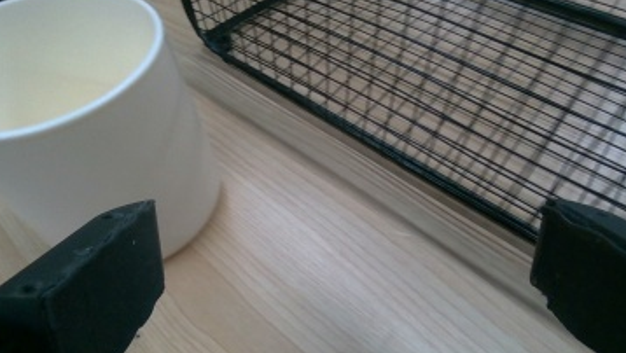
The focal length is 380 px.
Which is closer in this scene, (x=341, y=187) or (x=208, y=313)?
(x=208, y=313)

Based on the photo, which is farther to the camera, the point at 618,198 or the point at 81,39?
the point at 618,198

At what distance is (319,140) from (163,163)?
0.331ft

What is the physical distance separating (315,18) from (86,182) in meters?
0.225

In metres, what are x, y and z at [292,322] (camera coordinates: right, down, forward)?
(-0.008, 0.062, 0.158)

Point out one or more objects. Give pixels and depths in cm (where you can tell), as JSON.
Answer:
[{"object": "mug", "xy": [76, 110]}, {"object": "basket", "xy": [471, 84], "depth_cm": 24.2}]

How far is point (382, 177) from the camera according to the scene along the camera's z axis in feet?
0.664

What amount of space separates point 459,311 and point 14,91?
0.668 ft

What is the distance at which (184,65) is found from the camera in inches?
10.52

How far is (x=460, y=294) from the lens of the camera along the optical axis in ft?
0.532

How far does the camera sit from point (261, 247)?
0.589 feet

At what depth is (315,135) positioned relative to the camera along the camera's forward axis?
0.730 feet

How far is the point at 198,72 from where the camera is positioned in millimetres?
262

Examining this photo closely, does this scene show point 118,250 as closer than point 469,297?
Yes

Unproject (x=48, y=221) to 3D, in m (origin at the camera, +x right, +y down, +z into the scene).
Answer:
(-0.095, 0.016, 0.134)

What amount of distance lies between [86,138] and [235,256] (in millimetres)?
87

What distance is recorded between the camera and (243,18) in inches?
11.42

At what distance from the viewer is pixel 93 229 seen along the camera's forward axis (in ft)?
0.230
